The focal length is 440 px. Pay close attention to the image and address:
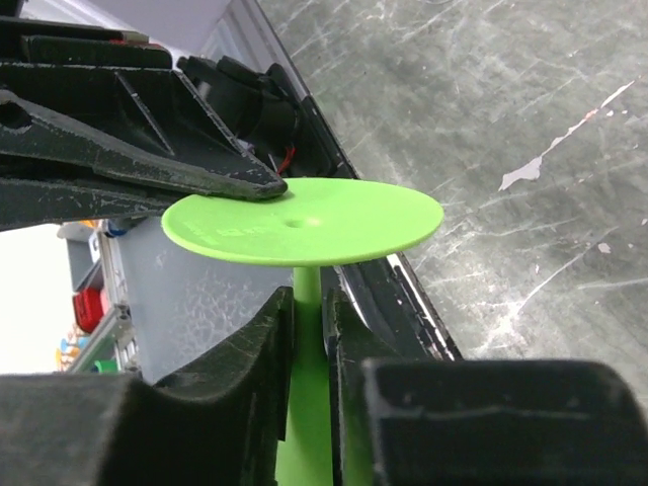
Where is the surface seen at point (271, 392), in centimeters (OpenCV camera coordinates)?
(-1.1, 3.0, 8.8)

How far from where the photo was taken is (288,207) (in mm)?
131

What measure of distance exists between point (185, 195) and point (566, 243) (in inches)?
11.05

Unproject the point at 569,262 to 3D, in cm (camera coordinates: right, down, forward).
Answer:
(17.6, 1.4, 31.1)

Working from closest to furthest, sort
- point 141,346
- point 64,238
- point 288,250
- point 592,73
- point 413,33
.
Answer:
point 288,250 < point 592,73 < point 413,33 < point 141,346 < point 64,238

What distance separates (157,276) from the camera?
720mm

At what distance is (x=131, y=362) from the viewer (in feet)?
2.438

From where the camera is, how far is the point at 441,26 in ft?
1.356

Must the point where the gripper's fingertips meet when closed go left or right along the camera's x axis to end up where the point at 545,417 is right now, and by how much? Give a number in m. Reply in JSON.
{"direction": "right", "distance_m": 0.019}

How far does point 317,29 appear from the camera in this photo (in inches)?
21.14

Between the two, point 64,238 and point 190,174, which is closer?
point 190,174

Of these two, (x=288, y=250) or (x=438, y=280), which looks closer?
(x=288, y=250)

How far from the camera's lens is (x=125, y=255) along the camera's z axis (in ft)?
2.684

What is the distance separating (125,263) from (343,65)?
1.826ft

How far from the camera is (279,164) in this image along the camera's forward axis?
0.525m

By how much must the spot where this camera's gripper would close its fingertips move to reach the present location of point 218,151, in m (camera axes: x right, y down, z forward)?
(-0.033, -0.050, 0.004)

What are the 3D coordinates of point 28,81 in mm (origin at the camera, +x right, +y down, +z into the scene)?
(-97, -53, 144)

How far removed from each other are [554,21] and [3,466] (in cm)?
41.8

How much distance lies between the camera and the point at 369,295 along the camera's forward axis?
42.5 centimetres

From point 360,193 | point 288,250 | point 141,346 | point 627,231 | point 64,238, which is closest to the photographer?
point 288,250

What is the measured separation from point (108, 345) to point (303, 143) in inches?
20.85

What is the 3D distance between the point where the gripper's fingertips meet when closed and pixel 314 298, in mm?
23

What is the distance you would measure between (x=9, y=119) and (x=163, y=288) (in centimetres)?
60.3

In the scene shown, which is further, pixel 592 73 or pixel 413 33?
pixel 413 33

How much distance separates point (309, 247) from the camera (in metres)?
0.102

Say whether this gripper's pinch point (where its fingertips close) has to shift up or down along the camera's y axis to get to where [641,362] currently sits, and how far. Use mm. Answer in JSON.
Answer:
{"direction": "down", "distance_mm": 59}

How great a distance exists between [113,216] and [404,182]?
1.030ft
